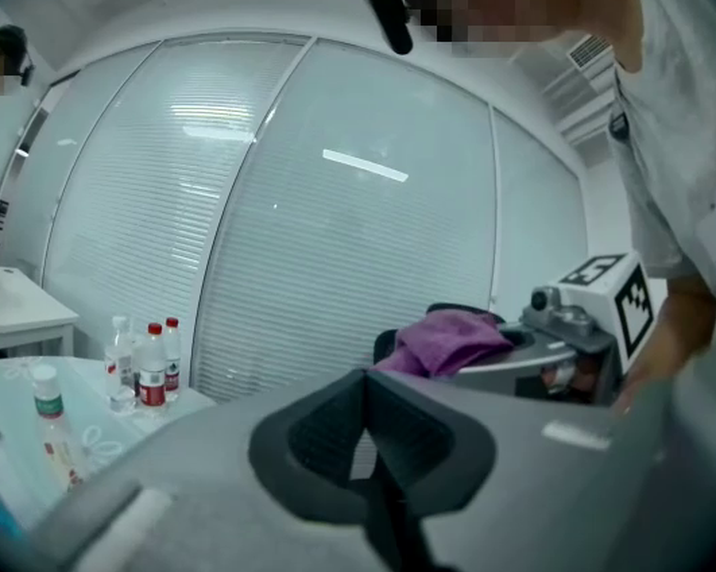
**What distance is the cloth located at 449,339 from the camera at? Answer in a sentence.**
I'd estimate 125 millimeters.

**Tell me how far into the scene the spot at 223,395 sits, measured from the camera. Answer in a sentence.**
I'd estimate 608 millimeters.

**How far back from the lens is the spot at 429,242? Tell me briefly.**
Depth: 799 millimeters.

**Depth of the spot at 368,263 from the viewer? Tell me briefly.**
745 millimeters.

